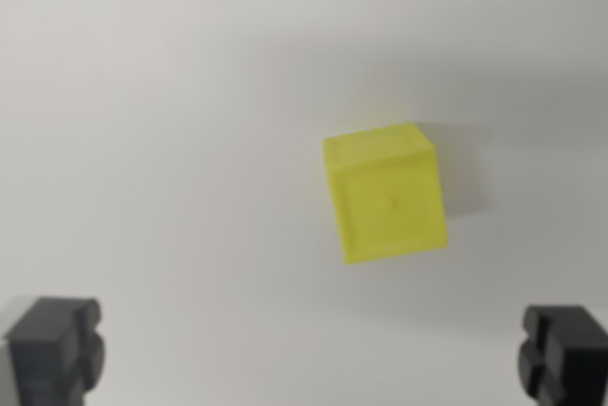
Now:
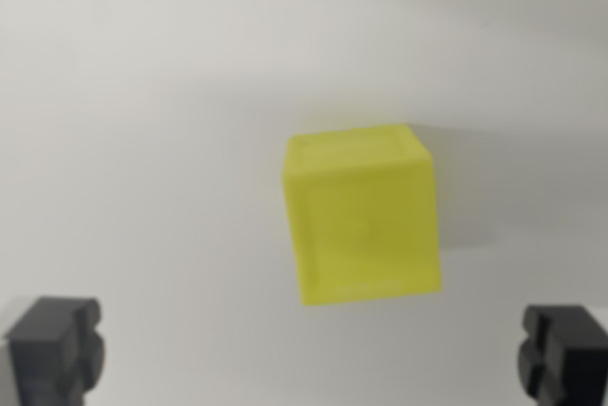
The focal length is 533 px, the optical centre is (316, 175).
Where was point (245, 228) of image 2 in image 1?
[293, 212]
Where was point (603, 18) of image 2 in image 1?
[560, 31]
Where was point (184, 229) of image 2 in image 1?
[246, 216]
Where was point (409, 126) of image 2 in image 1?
[416, 124]
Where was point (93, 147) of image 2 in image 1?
[173, 157]
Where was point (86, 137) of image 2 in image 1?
[167, 151]
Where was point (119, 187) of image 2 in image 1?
[194, 187]
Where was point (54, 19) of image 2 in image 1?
[140, 63]
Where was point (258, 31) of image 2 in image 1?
[295, 60]
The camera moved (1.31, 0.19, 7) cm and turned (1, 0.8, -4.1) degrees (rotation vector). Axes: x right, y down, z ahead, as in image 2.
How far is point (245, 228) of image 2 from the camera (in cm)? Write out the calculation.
Match in image 1: (293, 212)
Lens distortion: small
Corrected for the turn = (293, 212) rotated by (-1, -0.8, 4.1) degrees = (283, 219)
Disparity in x = 283 − 245 = 38 px
Pixels from centre = 283 − 316 = -33 px
Depth = (focal length × move right − pixels from centre × move ahead) / disparity = (533 × 1.31 − (-33) × 7) / 38 = (698.23 − (-231)) / 38 = 929.23 / 38 = 24.5 cm
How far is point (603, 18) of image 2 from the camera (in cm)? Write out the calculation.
Match in image 1: (560, 31)
Lens distortion: small
Corrected for the turn = (560, 31) rotated by (-1, -0.8, 4.1) degrees = (559, 59)
Disparity in x = 559 − 603 = -44 px
Pixels from centre = 559 − 316 = 243 px
Depth = (focal length × move right − pixels from centre × move ahead) / disparity = (533 × 1.31 − 243 × 7) / (-44) = (698.23 − 1701) / (-44) = -1002.77 / (-44) = 22.8 cm
